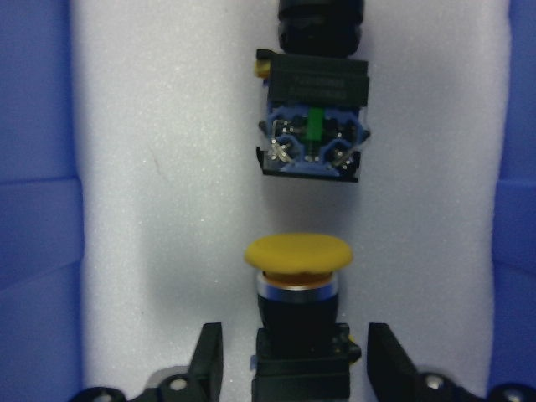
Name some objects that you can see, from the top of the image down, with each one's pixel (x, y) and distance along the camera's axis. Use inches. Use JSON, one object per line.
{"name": "blue plastic bin", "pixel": [41, 217], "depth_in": 5.1}
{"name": "blue plastic bin", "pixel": [514, 234], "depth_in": 5.8}
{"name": "yellow push button switch", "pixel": [292, 254], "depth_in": 5.4}

